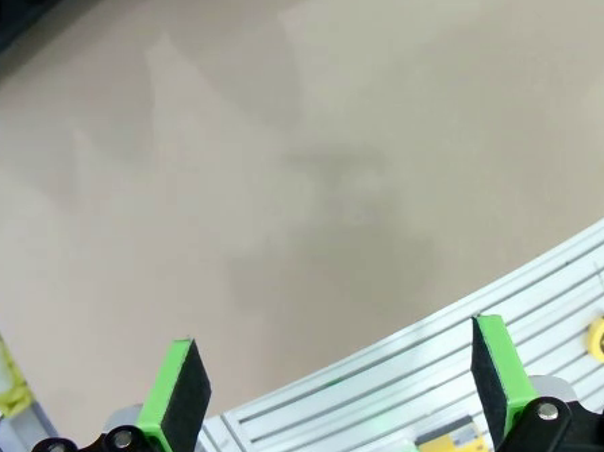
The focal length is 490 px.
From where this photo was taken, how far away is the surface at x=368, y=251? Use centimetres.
Approx. 39.7 cm

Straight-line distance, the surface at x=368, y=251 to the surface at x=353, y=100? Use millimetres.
Approx. 123 mm

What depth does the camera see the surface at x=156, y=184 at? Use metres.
Approx. 0.403 m

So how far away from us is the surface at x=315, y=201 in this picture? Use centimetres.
Approx. 39.6 cm

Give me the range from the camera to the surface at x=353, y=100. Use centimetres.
Approx. 38.6 cm

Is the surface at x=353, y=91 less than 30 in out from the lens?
Yep

